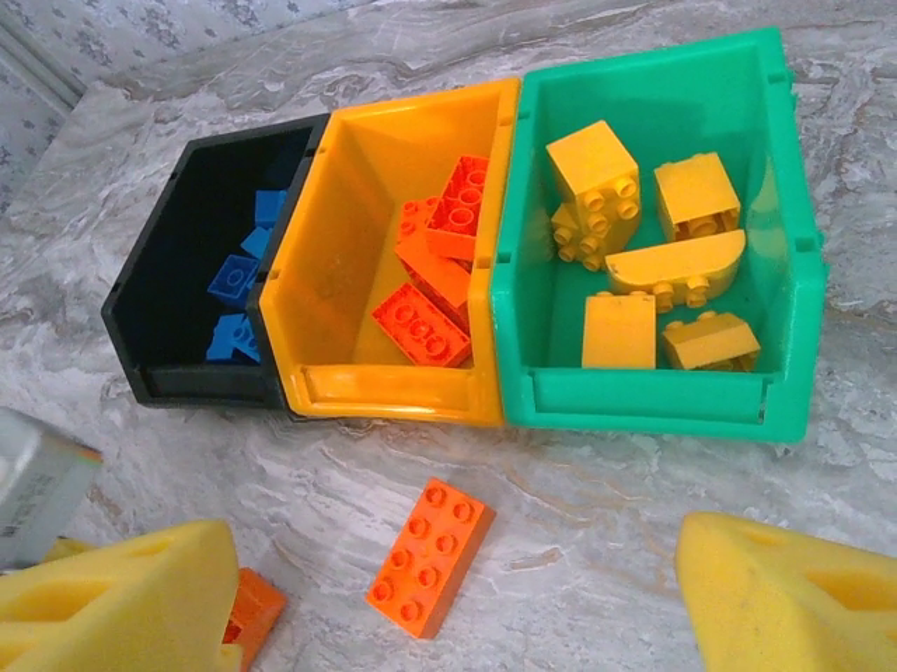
* **gripper opening for the orange brick @ x=415, y=587 (inches):** 1.4
* **range the orange bin @ x=387, y=154 to the blue lego @ x=231, y=286 (inches):** 5.6
* **longest side of the orange brick @ x=415, y=587 (inches):** 2.4
